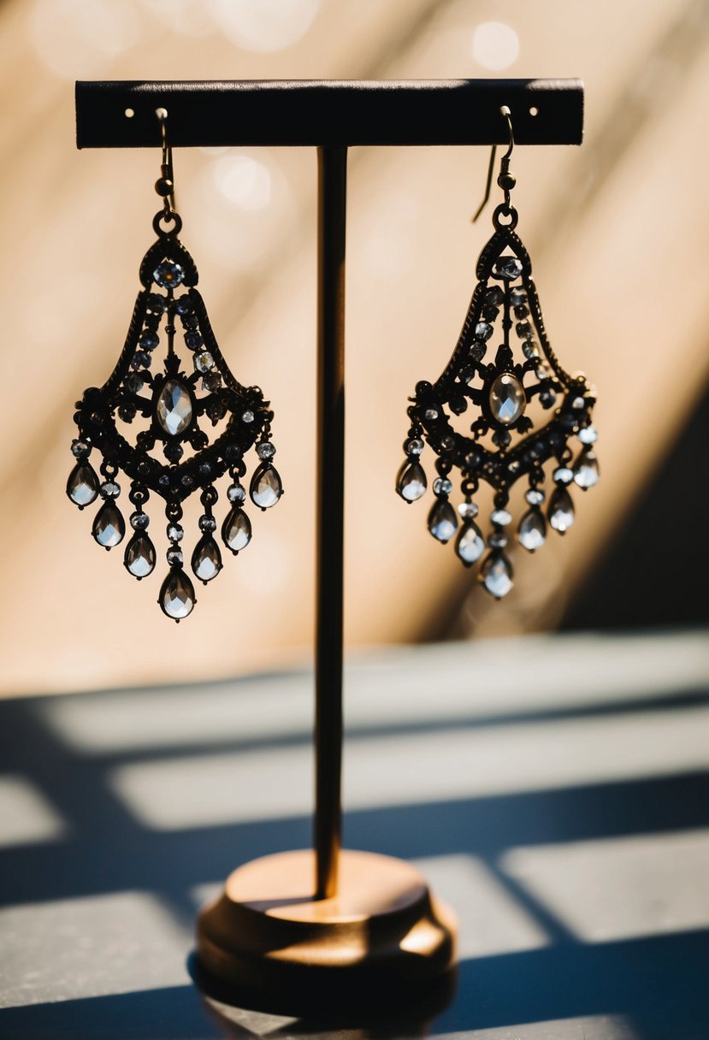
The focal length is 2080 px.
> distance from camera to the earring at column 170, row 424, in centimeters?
It's roughly 28.0 cm from the lens.
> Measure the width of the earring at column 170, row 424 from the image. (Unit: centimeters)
2.6 cm wide.
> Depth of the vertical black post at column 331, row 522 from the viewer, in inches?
Its depth is about 11.8 in.
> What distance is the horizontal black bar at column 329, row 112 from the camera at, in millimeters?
About 280 mm.
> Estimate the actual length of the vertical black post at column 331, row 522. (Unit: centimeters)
Maybe 10.9 cm.
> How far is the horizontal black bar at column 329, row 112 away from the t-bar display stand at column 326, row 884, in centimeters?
It's about 11.3 cm.
